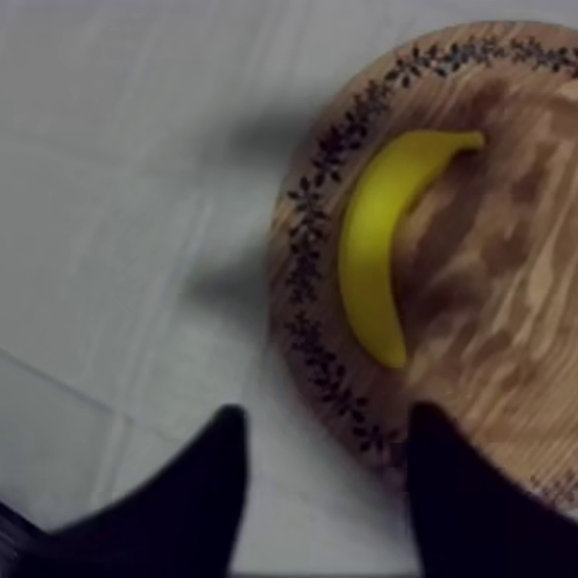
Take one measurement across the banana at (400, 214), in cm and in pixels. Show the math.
Real size ≈ 13.0 cm
Edges: (357, 338), (431, 129)
Apparent size = √((431 - 357)² + (338 - 129)²) = 222 px
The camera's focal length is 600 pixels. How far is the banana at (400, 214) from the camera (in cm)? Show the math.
Distance = focal length · real size / apparent size = 600 · 13.0 / 222 = 35.1 cm
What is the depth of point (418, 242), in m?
0.364
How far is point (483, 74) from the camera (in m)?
0.348
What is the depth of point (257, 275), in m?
0.381
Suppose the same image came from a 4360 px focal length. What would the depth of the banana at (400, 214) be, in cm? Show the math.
Distance = focal length · real size / apparent size = 4360 · 13.0 / 222 = 255.3 cm
